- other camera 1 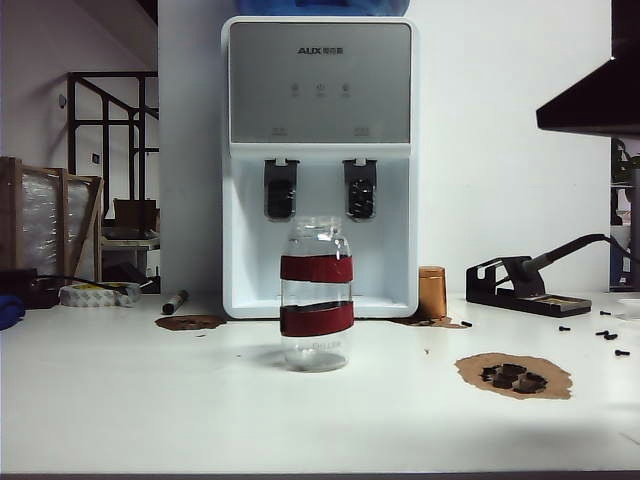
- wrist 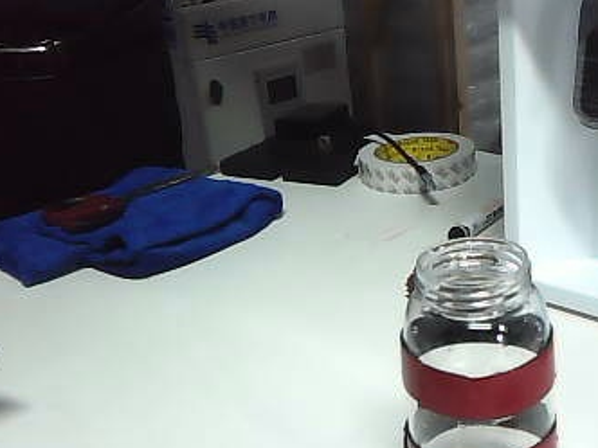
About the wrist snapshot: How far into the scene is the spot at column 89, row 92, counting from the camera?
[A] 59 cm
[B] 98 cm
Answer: B
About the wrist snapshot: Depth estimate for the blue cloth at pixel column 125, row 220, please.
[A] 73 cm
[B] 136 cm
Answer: A
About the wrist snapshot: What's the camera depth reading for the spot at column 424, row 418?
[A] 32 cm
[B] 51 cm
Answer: A
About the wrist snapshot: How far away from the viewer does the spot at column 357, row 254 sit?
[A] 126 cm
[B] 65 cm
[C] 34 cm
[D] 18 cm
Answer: B
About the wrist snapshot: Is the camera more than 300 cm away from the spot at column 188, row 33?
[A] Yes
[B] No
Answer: B
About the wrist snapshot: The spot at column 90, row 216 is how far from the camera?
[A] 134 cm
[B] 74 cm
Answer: B
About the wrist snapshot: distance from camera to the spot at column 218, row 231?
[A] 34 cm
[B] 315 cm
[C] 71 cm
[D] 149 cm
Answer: C
